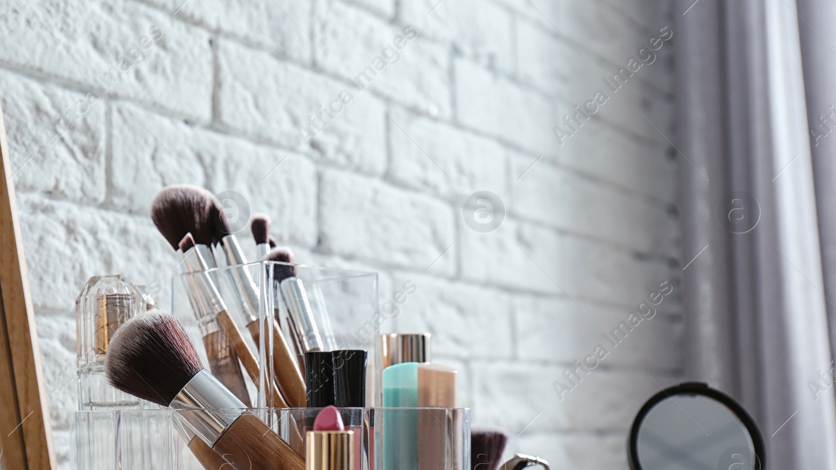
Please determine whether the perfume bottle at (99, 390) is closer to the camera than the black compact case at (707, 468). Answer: Yes
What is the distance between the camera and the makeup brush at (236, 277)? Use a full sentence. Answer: From the lens, the makeup brush at (236, 277) is about 59.3 centimeters away.
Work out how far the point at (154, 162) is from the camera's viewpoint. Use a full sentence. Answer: The point at (154, 162) sits 72.9 centimeters from the camera.
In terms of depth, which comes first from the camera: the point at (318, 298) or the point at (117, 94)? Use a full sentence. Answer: Of the two, the point at (318, 298) and the point at (117, 94), the one nearest the camera is the point at (318, 298).
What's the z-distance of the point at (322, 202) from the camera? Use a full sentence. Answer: The point at (322, 202) is at a depth of 82.9 centimeters.
